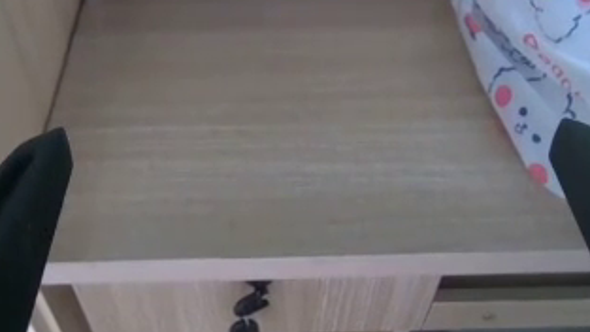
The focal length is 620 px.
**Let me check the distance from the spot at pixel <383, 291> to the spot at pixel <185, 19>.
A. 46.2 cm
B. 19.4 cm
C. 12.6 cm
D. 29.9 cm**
D.

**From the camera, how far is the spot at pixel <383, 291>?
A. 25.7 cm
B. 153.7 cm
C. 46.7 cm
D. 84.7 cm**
C.

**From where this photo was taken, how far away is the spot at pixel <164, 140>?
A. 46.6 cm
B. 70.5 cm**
A.

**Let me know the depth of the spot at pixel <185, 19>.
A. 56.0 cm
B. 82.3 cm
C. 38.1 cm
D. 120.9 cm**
A.

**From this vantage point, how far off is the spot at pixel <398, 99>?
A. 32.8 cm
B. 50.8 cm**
B.

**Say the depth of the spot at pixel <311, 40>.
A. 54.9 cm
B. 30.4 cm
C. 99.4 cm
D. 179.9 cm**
A.

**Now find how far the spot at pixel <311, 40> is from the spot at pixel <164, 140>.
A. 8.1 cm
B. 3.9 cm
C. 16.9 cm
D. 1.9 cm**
C.

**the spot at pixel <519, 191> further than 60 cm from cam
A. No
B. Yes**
A.

